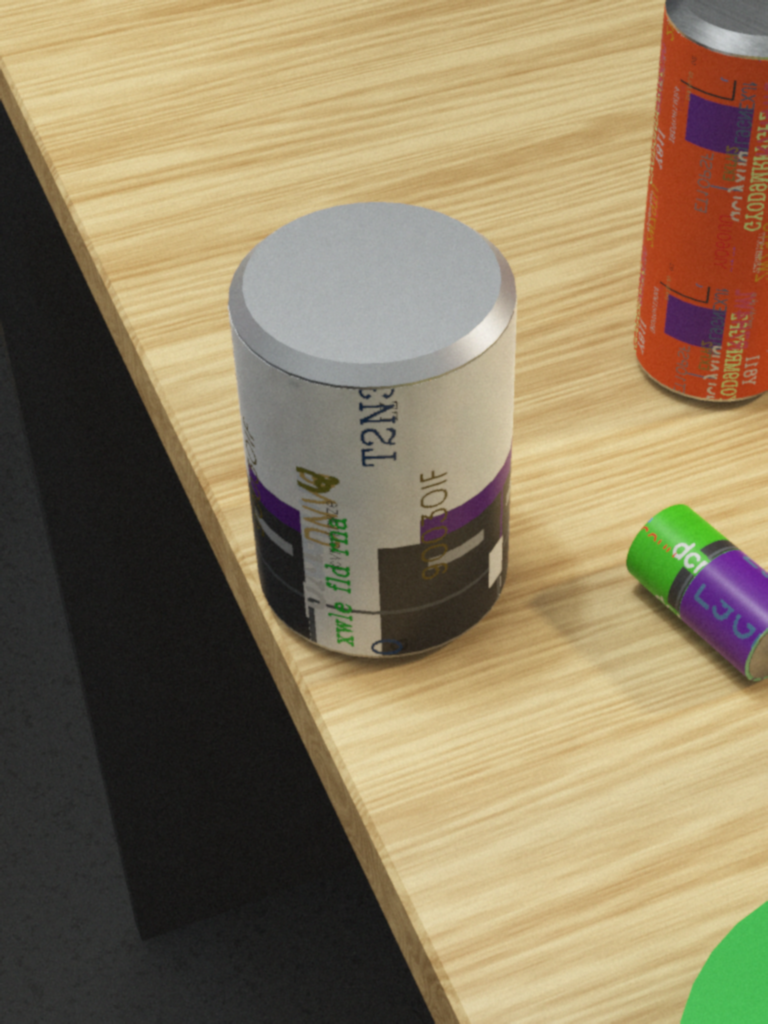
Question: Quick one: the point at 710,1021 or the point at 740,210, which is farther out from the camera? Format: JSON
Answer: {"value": "point at 740,210"}

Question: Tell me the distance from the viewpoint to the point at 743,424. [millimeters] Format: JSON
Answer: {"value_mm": 583}

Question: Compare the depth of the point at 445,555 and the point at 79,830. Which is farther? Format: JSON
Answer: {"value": "point at 79,830"}

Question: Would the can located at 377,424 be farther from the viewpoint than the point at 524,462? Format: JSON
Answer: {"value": false}

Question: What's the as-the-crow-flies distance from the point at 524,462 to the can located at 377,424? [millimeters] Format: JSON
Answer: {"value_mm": 132}

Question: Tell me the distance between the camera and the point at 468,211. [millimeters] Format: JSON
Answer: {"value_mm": 667}

